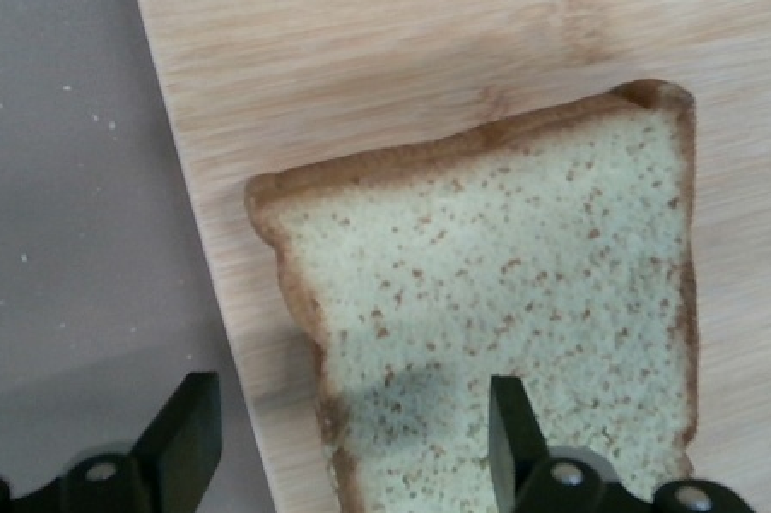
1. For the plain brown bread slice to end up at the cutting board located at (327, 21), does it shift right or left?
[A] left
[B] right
[A] left
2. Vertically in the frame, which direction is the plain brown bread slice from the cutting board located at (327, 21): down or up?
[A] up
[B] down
[B] down
